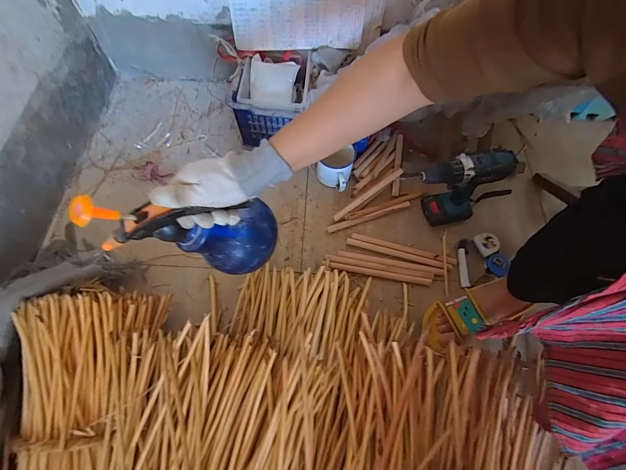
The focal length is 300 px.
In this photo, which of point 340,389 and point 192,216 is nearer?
point 192,216

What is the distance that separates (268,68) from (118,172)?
18.34 inches

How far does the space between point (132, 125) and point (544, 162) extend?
117.2 cm

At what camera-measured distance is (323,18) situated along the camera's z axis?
2.337 feet

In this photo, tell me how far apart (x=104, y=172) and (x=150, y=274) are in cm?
32.2

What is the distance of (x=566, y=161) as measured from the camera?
0.852m

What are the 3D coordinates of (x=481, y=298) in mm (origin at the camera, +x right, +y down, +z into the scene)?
(337, 127, 607)

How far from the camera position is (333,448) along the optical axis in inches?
20.08

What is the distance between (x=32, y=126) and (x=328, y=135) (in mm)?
699

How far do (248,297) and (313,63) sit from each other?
58.6 centimetres

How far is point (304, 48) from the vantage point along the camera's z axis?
0.760 metres

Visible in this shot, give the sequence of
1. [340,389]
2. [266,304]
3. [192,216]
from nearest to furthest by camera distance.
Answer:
1. [192,216]
2. [340,389]
3. [266,304]

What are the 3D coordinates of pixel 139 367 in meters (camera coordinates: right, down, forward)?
(-0.282, 0.215, 0.494)

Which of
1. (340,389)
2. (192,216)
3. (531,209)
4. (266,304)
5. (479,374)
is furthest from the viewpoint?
(531,209)

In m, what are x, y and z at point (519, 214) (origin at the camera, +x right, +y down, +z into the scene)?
(0.543, -0.053, 0.799)

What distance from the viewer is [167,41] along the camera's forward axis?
32.38 inches

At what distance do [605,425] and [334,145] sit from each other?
389 millimetres

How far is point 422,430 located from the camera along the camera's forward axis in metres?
0.445

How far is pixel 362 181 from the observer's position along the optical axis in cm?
76.2

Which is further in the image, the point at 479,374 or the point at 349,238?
the point at 349,238

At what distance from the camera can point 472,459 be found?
414mm

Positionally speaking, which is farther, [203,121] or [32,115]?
[203,121]

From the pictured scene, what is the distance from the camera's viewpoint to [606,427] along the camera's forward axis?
279mm
